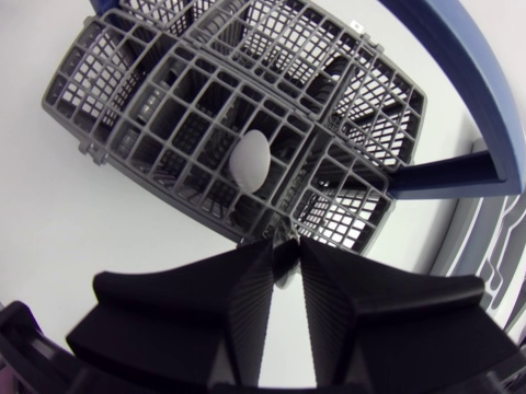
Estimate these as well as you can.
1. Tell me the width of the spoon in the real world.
Roughly 0.7 in
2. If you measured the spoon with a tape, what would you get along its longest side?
Roughly 0.9 in
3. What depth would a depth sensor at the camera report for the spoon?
Roughly 3.8 in
